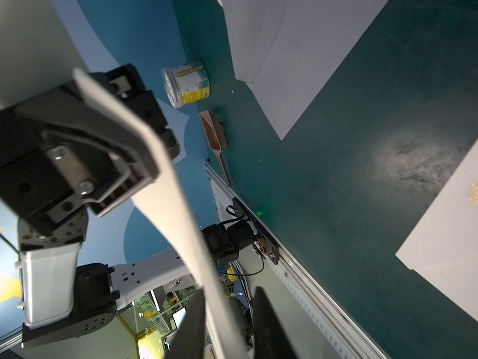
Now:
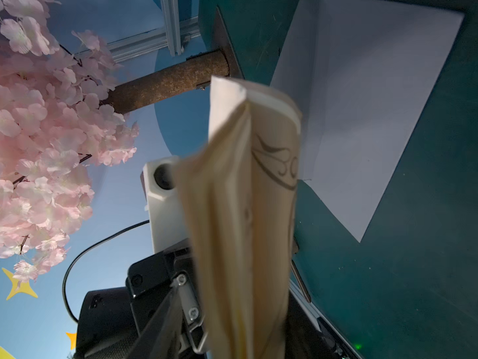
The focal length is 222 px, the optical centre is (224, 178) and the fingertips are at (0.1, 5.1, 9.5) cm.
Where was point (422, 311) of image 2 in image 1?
[309, 186]
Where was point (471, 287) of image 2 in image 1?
[343, 169]
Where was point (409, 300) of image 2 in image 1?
[304, 180]
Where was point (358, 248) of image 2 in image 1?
[278, 145]
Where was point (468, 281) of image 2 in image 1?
[343, 165]
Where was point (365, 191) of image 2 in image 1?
[297, 99]
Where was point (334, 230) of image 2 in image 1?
[263, 129]
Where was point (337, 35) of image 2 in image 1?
out of view
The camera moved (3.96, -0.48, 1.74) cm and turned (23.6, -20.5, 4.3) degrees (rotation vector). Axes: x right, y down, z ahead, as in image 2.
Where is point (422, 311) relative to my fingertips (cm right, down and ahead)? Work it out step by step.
In image 1: (309, 186)
Lens distortion: small
With the camera's turn undone = (309, 186) rotated by (-23.6, 20.5, -4.3) degrees = (445, 289)
Parallax in x = 445 - 422 = 23 px
Pixels from centre = 445 - 224 = 221 px
Depth = (focal length · move right - pixels from centre · move ahead) / parallax = (222 · 3.96 - 221 · 1.74) / 23 = (879.12 - 384.54) / 23 = 494.58 / 23 = 21.5 cm
Right of the camera ≈ 19.1 cm
Down from the camera ≈ 12.1 cm
From the fingertips = (right, down, depth) - fingertips = (19.1, 12.1, 21.5) - (0.1, 5.1, 9.5) = (19.0, 7.0, 12.0) cm
If I closed now, would that point be between the fingertips? no
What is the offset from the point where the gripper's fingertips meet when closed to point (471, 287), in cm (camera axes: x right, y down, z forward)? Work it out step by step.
In image 1: (343, 169)
Lens distortion: small, but non-square pixels can throw off triangulation
Depth by eye ≈ 15.9 cm
Right of the camera ≈ 17.7 cm
Down from the camera ≈ 7.4 cm
From the fingertips = (right, down, depth) - fingertips = (17.7, 7.4, 15.9) - (0.1, 5.1, 9.5) = (17.6, 2.3, 6.4) cm
If I closed now, would that point be between the fingertips? no
